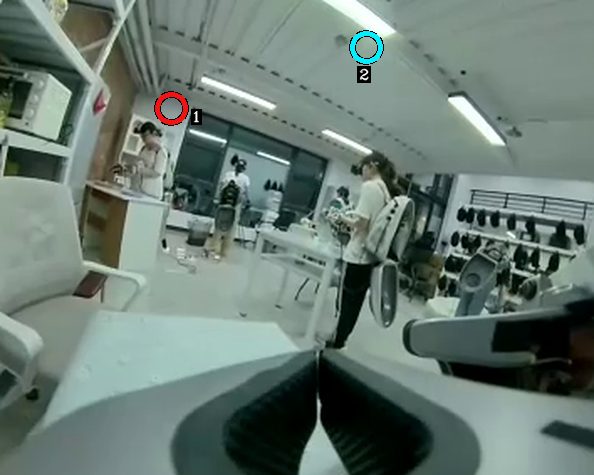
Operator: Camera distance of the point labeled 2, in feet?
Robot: 7.3 feet
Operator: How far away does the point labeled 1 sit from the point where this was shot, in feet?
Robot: 13.4 feet
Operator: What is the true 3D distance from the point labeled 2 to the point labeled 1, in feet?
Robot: 11.7 feet
